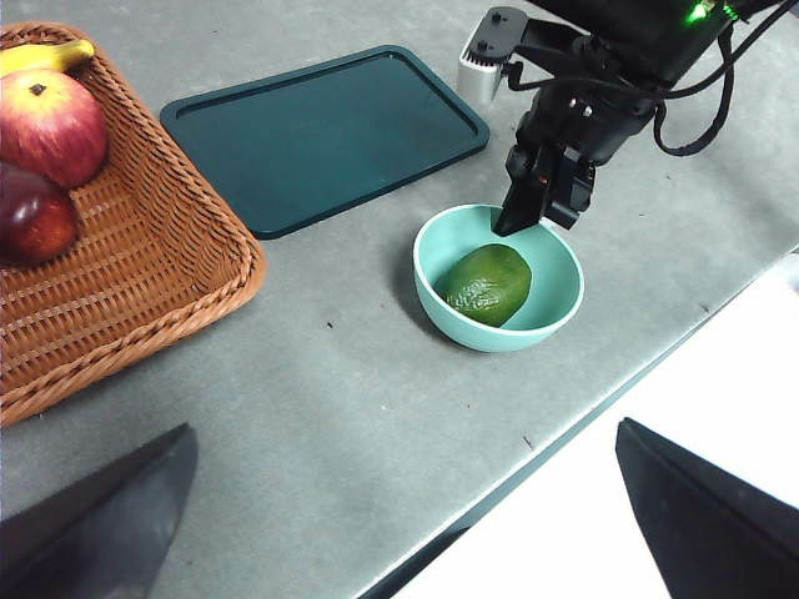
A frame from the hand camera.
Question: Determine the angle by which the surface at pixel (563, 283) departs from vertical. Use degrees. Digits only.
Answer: 21

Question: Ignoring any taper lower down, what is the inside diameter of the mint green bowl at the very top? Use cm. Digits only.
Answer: 11

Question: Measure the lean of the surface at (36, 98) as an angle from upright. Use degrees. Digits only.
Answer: 80

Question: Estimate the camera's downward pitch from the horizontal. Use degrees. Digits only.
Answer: 55

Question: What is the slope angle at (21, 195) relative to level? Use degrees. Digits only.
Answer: 18

